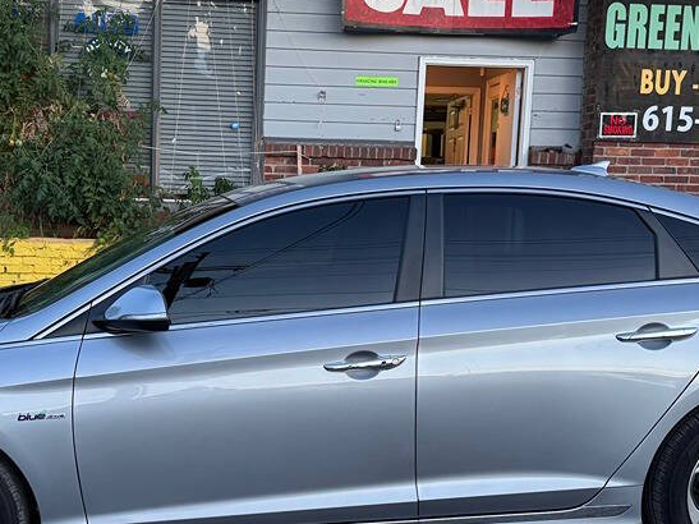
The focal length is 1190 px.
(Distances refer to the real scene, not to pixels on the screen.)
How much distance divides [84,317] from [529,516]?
1.83 m

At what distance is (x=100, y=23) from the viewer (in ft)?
32.2

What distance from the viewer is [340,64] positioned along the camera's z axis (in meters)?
10.1

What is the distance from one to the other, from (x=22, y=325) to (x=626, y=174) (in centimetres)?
673

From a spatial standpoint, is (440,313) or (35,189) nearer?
(440,313)

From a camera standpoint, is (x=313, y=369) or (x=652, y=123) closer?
(x=313, y=369)

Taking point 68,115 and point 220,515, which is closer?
point 220,515

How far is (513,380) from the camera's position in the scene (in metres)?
4.42

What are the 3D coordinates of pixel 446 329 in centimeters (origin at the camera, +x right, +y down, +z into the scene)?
(36, 25, 443)

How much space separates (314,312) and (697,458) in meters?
1.55

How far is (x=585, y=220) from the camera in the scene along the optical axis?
479 centimetres

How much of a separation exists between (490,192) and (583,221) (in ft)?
1.26

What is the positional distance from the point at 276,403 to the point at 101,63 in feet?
19.4

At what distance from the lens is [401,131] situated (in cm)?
1020

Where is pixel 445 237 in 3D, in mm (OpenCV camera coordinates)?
(366, -93, 4654)

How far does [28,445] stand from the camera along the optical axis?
13.6 ft

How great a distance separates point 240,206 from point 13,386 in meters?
1.13

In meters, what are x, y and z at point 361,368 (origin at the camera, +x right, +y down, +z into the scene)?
(0.04, 0.39, 4.32)

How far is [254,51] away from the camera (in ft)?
33.1

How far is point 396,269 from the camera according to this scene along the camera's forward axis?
4565mm

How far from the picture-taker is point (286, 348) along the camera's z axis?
430 cm
